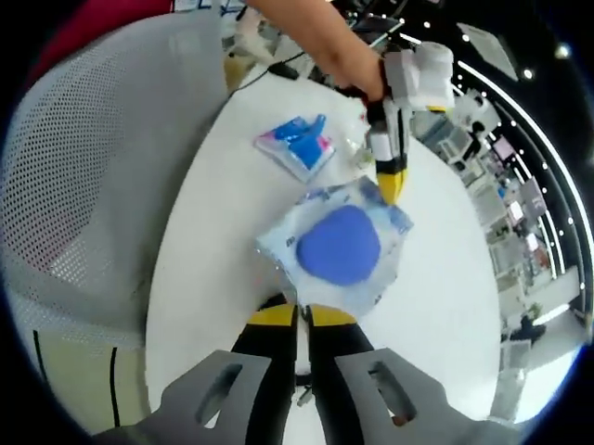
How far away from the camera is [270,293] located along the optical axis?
0.632 feet

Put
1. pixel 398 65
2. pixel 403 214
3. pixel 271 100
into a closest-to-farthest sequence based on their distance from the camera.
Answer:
pixel 398 65 < pixel 403 214 < pixel 271 100

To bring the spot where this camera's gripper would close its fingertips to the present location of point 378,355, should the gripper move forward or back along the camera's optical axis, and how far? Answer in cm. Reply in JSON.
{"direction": "back", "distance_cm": 7.1}

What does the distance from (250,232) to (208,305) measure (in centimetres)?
9.3

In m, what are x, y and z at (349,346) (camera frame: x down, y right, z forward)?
(0.054, 0.020, 0.068)

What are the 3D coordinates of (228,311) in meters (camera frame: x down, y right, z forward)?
(0.090, -0.070, 0.166)

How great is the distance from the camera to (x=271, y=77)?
0.45 m

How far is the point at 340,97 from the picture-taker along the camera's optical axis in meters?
0.56

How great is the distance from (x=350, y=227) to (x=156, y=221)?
0.738 feet

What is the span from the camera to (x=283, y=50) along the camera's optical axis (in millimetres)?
1270

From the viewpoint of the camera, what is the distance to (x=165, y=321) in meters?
0.13

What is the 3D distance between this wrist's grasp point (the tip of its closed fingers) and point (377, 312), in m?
0.16

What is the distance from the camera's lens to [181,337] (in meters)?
0.13

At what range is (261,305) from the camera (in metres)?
0.18

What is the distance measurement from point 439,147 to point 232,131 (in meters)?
3.23

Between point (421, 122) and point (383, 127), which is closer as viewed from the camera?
point (383, 127)

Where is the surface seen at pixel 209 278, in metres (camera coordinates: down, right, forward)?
(0.059, -0.090, 0.173)

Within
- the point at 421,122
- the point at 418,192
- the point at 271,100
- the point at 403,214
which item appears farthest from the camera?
the point at 421,122

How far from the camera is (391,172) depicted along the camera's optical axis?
0.20 metres

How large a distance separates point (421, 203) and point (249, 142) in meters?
0.42

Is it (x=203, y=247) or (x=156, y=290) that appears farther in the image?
(x=203, y=247)

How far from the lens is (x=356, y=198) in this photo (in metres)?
0.24

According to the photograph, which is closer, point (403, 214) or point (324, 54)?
point (324, 54)

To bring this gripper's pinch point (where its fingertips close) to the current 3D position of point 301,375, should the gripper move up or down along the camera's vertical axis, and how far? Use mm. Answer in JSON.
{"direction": "down", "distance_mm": 106}

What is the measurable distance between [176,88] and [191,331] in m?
0.29

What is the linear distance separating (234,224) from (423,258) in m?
0.35

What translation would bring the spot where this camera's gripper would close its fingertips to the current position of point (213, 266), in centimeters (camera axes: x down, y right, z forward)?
(-0.7, -9.9, 5.3)
